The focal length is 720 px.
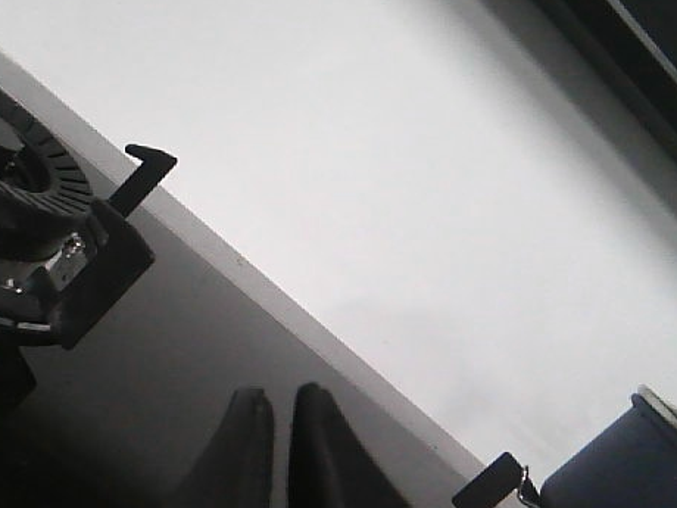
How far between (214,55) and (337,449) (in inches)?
19.80

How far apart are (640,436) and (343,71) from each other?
0.332m

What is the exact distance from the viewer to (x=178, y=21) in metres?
0.540

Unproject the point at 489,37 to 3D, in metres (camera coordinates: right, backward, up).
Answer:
(0.119, -0.581, 0.171)

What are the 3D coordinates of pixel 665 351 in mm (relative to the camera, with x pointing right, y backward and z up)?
(300, -700, -89)

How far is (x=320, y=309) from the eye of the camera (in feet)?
2.094

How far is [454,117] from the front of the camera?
1.962ft

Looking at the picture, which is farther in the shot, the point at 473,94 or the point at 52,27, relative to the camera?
the point at 473,94

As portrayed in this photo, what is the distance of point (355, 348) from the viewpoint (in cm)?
65.7

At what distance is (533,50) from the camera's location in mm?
590

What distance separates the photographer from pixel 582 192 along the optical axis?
0.636 metres

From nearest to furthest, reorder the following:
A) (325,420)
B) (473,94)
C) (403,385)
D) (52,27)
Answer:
1. (325,420)
2. (52,27)
3. (473,94)
4. (403,385)

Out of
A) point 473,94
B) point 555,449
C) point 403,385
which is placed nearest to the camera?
point 473,94

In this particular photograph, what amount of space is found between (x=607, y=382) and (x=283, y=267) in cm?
32.5

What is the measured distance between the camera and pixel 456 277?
64.6 cm

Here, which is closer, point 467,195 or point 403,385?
point 467,195

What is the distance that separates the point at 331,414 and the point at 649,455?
1.146 ft

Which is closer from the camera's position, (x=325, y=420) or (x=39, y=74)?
(x=325, y=420)

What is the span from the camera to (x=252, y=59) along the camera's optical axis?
21.97 inches

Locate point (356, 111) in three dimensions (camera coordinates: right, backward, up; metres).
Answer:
(0.015, -0.584, 0.115)

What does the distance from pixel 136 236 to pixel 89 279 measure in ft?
0.083

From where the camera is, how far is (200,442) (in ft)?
1.015

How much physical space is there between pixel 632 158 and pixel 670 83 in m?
0.099
